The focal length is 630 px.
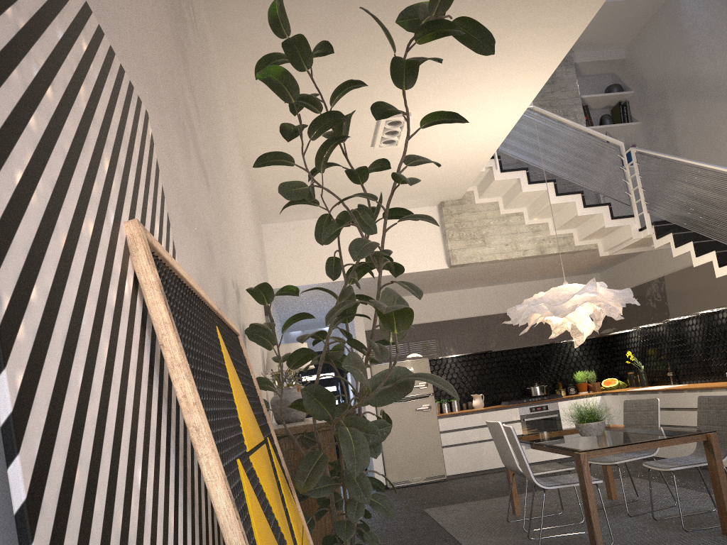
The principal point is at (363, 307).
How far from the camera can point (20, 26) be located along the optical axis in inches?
28.4

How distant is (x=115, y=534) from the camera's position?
66 cm

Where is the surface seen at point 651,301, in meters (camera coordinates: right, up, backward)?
(3.67, 0.07, -8.02)

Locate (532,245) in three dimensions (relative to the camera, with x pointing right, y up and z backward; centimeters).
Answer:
(211, 76, -783)

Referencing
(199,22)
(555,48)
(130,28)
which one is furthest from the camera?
(555,48)

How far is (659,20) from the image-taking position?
25.4ft

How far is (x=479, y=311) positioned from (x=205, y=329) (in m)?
8.56

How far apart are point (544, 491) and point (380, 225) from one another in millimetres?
4242

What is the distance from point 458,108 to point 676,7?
403 centimetres

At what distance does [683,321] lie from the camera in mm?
7965

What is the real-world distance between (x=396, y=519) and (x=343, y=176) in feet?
11.7

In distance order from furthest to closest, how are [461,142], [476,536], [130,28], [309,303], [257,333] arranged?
[309,303], [461,142], [476,536], [257,333], [130,28]

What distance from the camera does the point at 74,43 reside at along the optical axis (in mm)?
953

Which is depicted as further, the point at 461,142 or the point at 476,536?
the point at 461,142

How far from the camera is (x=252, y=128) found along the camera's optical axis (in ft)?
16.8

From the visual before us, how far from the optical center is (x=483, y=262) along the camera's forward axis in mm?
7831

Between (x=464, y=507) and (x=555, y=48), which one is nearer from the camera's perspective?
(x=555, y=48)

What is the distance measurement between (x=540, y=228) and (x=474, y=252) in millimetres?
914

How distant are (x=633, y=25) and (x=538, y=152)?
2.57 m

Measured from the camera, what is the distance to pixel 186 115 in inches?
89.1

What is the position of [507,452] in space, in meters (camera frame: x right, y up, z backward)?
(1.22, -1.24, -5.34)

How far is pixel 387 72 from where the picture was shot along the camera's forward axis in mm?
4536
